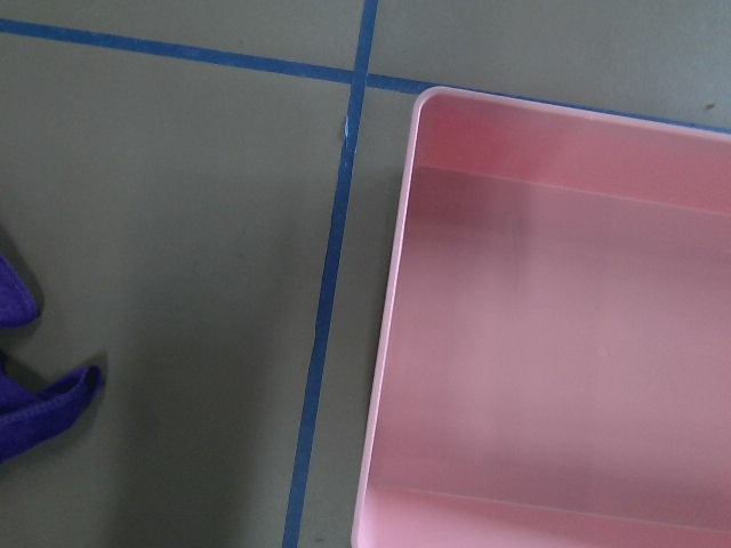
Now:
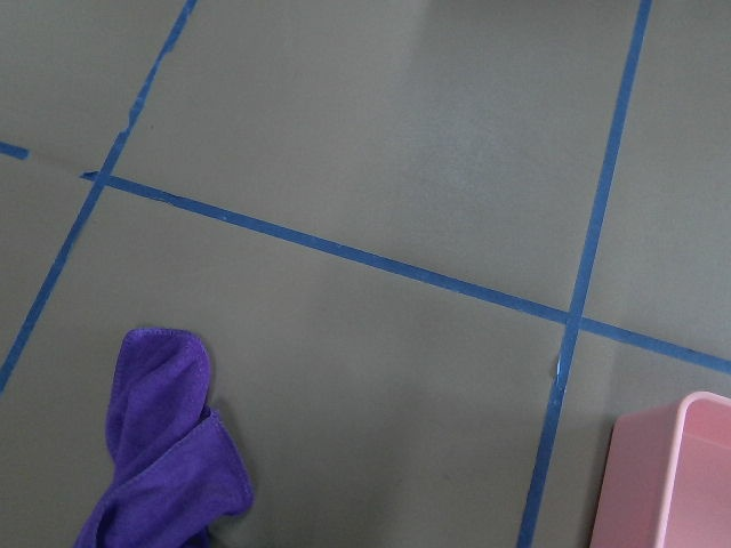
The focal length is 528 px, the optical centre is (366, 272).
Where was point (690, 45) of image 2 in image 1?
out of view
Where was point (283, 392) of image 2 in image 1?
[56, 200]
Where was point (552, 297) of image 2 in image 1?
[336, 57]
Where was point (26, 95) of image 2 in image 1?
out of view
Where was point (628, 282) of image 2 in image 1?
[414, 30]
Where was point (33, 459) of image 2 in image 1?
out of view
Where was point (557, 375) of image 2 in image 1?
[346, 137]
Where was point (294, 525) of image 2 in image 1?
[89, 329]
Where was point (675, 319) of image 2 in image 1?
[464, 62]
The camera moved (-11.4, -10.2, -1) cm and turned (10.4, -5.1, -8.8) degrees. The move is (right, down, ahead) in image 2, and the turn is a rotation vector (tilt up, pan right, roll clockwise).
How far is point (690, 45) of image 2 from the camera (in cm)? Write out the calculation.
Match in image 1: out of view, so can't triangulate
Depth by eye ≈ 46.8 cm
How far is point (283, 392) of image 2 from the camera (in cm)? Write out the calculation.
Match in image 1: (56, 200)
Lens distortion: small
Corrected for the turn = (56, 200) rotated by (-10.4, 5.1, 8.8) degrees = (127, 257)
Shift in x = 127 − 283 = -156 px
Pixels from centre = 127 − 366 = -239 px
Depth = (focal length × move right − pixels from centre × move ahead) ÷ shift = (528 × (-11.4) − (-239) × (-1)) ÷ (-156) = (-6019.2 − 239) ÷ (-156) = -6258.2 ÷ (-156) = 40.1 cm
